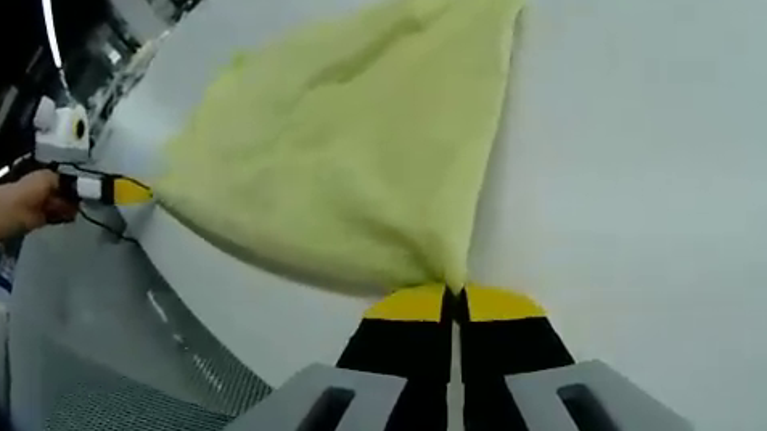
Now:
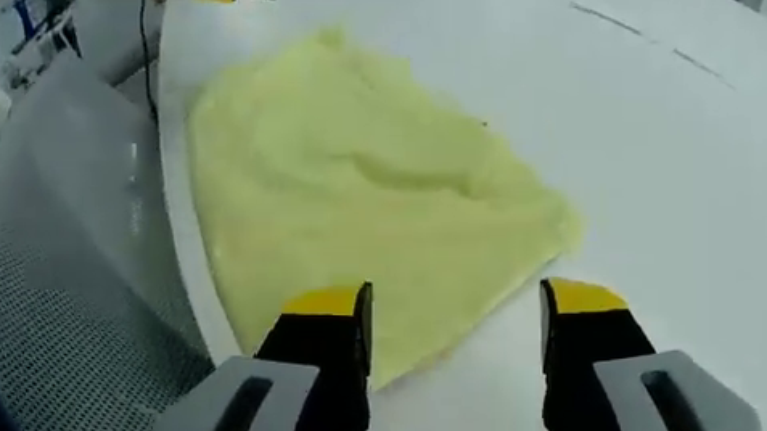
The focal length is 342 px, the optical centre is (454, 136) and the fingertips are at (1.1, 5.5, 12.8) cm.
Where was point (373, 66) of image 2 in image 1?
[289, 40]
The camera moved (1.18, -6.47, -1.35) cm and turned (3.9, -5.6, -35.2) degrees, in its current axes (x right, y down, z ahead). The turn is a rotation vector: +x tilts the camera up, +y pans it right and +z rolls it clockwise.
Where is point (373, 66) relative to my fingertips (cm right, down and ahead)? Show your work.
Match in image 1: (289, 40)
Lens distortion: too large to triangulate
Depth by eye ≈ 33.2 cm
Right of the camera ≈ -8.1 cm
Down from the camera ≈ -7.0 cm
Offset = (right, down, depth) - fingertips = (-8.1, -7.0, 33.2) - (1.1, 5.5, 12.8) = (-9.2, -12.5, 20.4) cm
Between the fingers? no
